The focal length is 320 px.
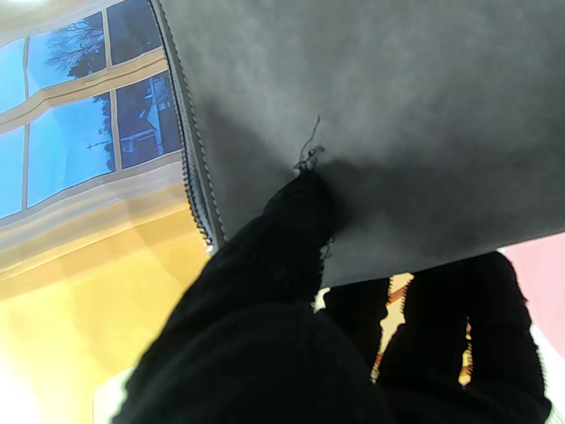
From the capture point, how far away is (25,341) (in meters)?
0.56

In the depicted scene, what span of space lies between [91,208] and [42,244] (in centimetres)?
10.6

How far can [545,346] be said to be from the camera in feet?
0.85

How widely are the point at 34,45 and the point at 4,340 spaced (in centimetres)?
68.5

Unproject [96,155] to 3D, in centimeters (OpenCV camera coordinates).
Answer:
(-35.6, -11.0, 65.6)

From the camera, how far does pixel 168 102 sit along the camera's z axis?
68.1 cm

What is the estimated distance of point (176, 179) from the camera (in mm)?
609

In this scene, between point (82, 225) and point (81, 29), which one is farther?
point (81, 29)

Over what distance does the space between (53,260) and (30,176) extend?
0.642 ft

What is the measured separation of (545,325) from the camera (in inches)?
9.71

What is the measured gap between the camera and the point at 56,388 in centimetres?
51.7

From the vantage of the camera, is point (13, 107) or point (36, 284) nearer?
point (36, 284)

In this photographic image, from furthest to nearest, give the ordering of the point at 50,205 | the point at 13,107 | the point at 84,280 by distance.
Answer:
the point at 13,107 > the point at 50,205 > the point at 84,280

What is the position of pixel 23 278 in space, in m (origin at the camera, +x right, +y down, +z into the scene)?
(-0.450, 0.117, 0.599)

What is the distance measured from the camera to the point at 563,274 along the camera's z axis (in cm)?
20.2

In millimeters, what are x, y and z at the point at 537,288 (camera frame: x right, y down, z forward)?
(205, 61, 238)

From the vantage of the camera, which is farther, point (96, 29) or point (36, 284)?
point (96, 29)

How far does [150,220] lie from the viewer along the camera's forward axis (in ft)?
1.92

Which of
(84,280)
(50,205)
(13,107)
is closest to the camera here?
(84,280)

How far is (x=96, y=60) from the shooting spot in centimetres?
76.5

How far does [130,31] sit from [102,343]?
0.68 metres

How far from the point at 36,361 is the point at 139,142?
0.40 meters

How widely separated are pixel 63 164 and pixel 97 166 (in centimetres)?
7.9
